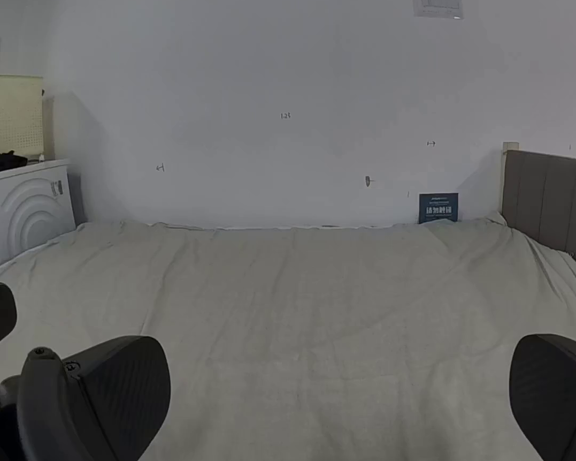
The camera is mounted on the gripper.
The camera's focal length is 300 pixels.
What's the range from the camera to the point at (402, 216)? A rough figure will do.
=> approximately 1220mm
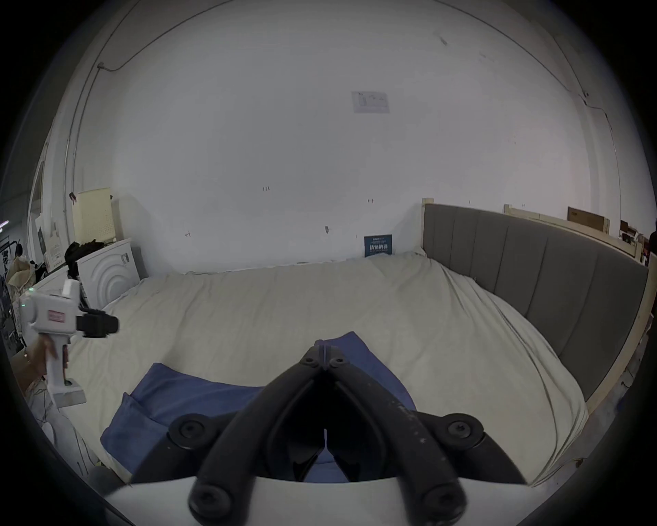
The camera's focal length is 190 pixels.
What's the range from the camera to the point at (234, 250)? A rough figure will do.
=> approximately 1160mm
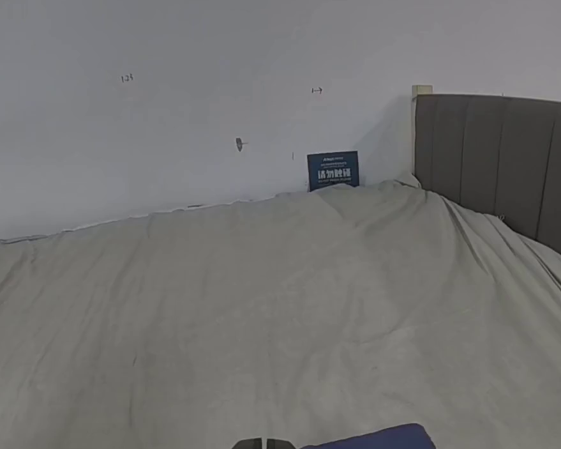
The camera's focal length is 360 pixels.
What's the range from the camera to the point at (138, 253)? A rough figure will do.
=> approximately 792mm
